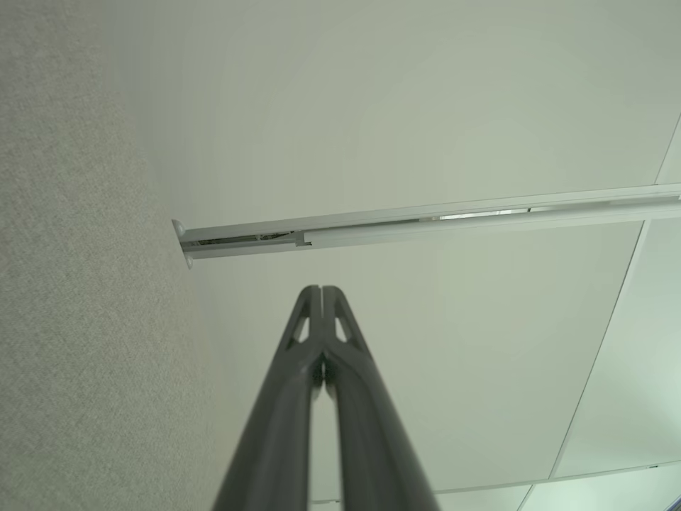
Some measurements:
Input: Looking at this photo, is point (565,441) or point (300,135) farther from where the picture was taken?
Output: point (565,441)
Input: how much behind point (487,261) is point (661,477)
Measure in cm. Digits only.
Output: 49.4
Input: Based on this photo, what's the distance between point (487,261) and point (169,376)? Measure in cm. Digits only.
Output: 72.7
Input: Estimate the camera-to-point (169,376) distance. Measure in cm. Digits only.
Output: 31.2
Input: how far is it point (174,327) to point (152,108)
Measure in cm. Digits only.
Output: 47.2
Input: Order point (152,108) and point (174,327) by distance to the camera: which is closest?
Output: point (174,327)
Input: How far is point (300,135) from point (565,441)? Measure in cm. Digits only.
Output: 130.1
